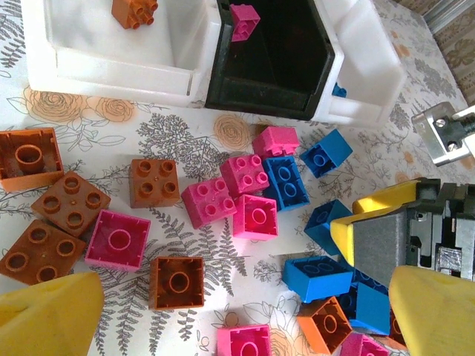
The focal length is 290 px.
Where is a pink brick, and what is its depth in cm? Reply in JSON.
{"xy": [254, 343], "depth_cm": 19.7}
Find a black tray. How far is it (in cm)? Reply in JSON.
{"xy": [274, 85], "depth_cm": 26.8}
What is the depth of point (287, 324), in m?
0.23
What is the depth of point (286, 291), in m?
0.24
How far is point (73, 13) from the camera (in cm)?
24.5
